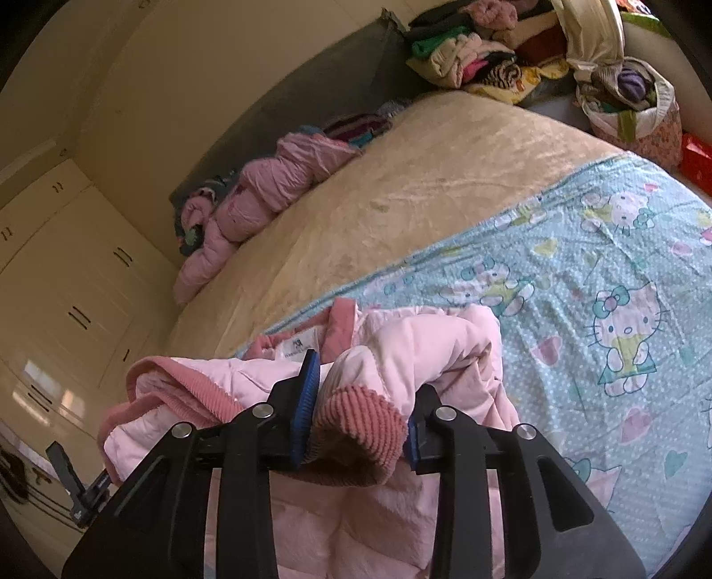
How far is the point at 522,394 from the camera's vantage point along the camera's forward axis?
0.206m

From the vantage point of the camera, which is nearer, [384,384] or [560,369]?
[384,384]

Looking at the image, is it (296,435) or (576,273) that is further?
(576,273)

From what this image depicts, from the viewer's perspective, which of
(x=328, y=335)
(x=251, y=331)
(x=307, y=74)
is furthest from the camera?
(x=307, y=74)

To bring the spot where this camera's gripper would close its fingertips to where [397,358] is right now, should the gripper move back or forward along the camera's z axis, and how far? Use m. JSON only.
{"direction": "back", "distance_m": 0.040}

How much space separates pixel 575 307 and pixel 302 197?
114.0 centimetres

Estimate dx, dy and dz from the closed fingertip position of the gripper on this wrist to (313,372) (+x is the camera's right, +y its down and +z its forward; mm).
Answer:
(-17, -6, -29)

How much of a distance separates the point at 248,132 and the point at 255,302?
1446 millimetres

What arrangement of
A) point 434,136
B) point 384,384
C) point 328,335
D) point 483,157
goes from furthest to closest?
point 434,136 > point 483,157 > point 328,335 > point 384,384

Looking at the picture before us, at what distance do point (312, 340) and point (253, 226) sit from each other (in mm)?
1030

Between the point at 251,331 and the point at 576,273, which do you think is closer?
the point at 576,273

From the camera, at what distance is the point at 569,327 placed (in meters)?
0.208

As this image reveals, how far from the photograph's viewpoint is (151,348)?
1.883m

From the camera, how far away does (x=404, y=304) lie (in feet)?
1.256

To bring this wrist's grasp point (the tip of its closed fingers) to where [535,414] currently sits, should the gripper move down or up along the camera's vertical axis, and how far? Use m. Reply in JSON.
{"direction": "down", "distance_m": 0.071}

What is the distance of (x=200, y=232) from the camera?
137.4 centimetres

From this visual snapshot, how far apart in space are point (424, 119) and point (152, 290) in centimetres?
259.4

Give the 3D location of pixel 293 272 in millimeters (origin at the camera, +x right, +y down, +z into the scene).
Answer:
(-155, -52, 688)

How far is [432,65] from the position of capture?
0.935 m

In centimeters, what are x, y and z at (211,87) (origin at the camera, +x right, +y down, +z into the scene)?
(-105.7, -151.9, 137.9)

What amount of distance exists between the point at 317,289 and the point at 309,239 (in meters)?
0.252

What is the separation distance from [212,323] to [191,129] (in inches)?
68.06

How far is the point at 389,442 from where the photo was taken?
0.230 ft

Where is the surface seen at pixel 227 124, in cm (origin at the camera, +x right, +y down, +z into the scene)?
(-94.0, -125.2, 158.8)

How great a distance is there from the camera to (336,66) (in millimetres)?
1256

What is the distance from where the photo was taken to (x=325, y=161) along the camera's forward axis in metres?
1.034

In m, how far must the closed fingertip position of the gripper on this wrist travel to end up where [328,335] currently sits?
0.238
